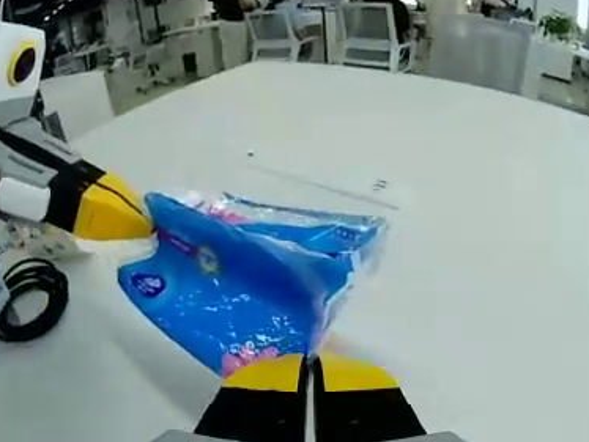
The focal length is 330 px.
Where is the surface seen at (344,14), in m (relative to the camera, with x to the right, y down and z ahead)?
(0.385, -1.623, 2.235)

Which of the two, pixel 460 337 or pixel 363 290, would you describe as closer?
pixel 460 337

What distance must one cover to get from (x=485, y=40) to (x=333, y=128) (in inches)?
42.92

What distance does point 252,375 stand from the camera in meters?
0.09

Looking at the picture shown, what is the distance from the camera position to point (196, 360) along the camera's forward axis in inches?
8.84

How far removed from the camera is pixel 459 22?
1.12 m

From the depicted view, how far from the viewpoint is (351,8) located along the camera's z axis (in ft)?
7.03

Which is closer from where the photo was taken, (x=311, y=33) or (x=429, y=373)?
(x=429, y=373)

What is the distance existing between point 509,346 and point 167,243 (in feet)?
0.81

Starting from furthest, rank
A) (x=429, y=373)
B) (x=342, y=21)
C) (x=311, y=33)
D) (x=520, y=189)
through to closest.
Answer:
(x=311, y=33)
(x=342, y=21)
(x=520, y=189)
(x=429, y=373)

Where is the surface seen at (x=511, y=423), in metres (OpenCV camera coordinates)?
(0.140, 0.137, 0.153)

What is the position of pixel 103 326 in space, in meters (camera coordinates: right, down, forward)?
(-0.170, 0.096, 0.250)

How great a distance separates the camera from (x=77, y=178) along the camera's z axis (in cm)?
16.1

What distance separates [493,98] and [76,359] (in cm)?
87.3

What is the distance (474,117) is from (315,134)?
12.43 inches

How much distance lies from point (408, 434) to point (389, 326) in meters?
0.18

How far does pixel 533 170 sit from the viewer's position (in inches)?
15.08

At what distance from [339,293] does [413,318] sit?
5.28 inches

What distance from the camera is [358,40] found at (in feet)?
7.36

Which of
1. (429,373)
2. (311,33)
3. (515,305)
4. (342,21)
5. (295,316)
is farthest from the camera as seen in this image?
(311,33)

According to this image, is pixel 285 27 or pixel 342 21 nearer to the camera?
pixel 342 21

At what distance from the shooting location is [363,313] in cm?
24.7

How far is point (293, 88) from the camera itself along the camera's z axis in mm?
739
